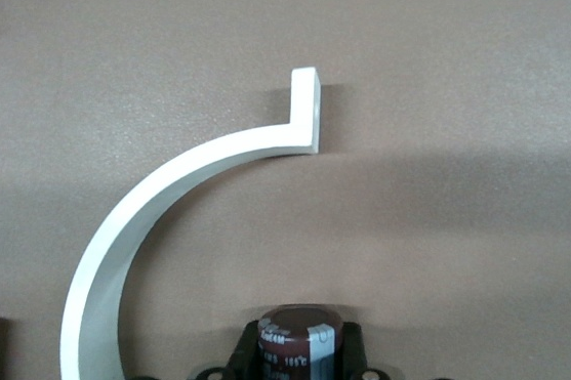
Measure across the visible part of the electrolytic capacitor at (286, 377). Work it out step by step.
Real size ≈ 2.4 cm
Edge pixels: (261, 377), (334, 377)
Apparent size = 334 - 261 = 73 px
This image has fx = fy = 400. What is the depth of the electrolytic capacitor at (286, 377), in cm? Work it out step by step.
Depth = focal length × real size / apparent size = 400 × 2.4 / 73 = 13.2 cm
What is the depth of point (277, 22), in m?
0.14
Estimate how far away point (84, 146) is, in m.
0.15
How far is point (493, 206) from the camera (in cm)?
14.9
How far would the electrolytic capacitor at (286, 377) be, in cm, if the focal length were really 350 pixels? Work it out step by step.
Depth = focal length × real size / apparent size = 350 × 2.4 / 73 = 11.5 cm
